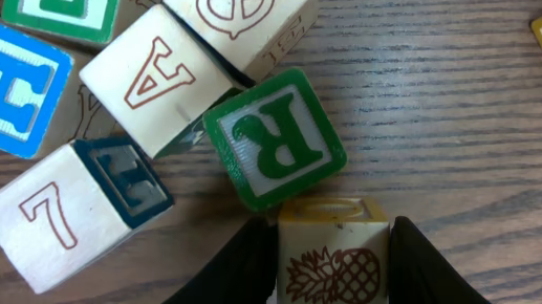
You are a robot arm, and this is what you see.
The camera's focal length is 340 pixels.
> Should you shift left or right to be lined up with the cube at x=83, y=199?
Left.
